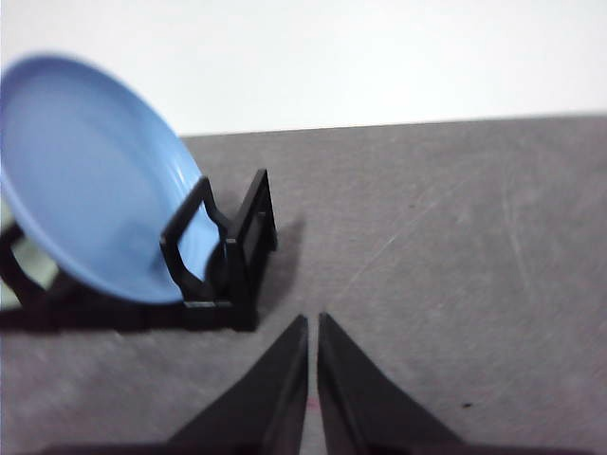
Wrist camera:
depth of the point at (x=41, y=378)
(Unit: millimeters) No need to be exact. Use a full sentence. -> The range from the camera to the point at (x=41, y=378) is 293 millimeters.
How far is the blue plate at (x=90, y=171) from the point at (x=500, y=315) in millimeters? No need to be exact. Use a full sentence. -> The blue plate at (x=90, y=171) and the point at (x=500, y=315) sit about 318 millimeters from each other.
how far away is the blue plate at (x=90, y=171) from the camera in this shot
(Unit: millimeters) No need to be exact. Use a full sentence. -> The depth at the blue plate at (x=90, y=171) is 323 millimeters.
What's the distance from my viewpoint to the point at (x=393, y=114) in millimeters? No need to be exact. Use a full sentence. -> The point at (x=393, y=114) lies at roughly 694 millimeters from the camera.
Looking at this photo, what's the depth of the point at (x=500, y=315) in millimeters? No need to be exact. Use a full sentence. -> The camera sees the point at (x=500, y=315) at a depth of 305 millimeters.
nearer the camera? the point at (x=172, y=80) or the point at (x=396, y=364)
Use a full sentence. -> Weighing the point at (x=172, y=80) against the point at (x=396, y=364) for camera distance, the nearer is the point at (x=396, y=364).
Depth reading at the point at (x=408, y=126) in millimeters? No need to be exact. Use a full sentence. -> From the viewpoint of this photo, the point at (x=408, y=126) is 685 millimeters away.
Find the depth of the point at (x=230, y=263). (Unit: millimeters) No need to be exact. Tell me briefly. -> The point at (x=230, y=263) sits 286 millimeters from the camera.
